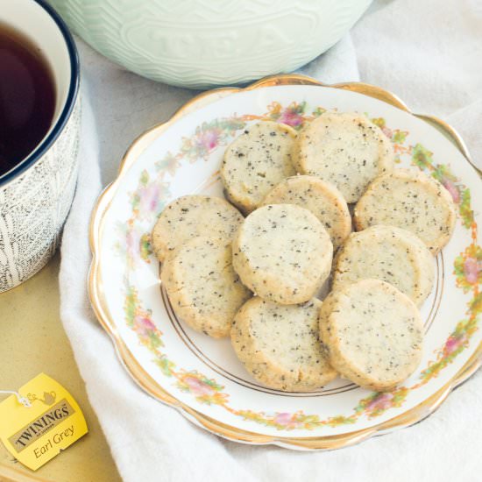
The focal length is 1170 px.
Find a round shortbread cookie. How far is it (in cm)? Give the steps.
Pixel: (372, 334)
Edge pixels: (343, 287), (400, 381)
Span in pixels = √((400 − 343)² + (381 − 287)²) = 110 px
Actual span ≈ 4.5 cm
Distance = focal length × actual span / span in pixels = 1170 × 4.5 / 110 = 47.9 cm
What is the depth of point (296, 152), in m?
0.524
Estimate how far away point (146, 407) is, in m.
0.474
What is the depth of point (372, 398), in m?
0.483
